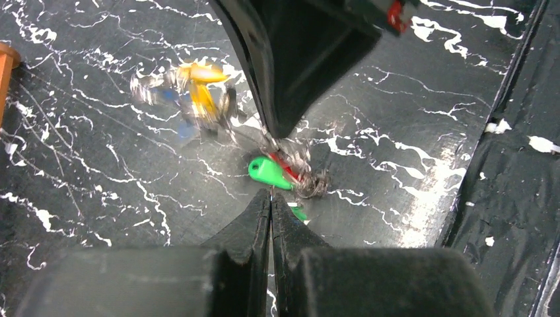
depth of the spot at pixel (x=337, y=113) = 26.6 centimetres
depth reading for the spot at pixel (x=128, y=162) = 29.8 centimetres
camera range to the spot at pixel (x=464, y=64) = 25.4 centimetres
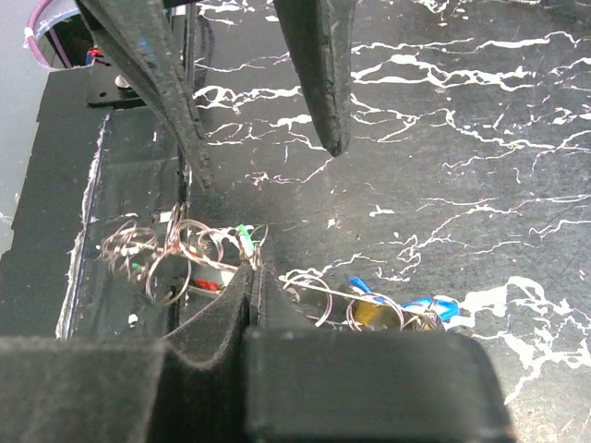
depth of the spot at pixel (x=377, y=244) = 26.2 centimetres
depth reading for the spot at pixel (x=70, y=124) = 32.3 centimetres
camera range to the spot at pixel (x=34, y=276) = 25.3 centimetres
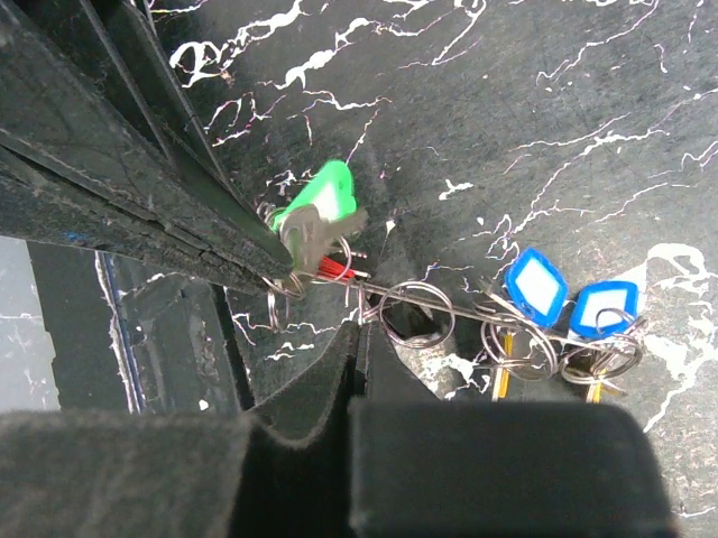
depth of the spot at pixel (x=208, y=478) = 3.1 centimetres
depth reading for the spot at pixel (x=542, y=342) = 20.4 centimetres
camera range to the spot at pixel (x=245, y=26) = 27.3 centimetres
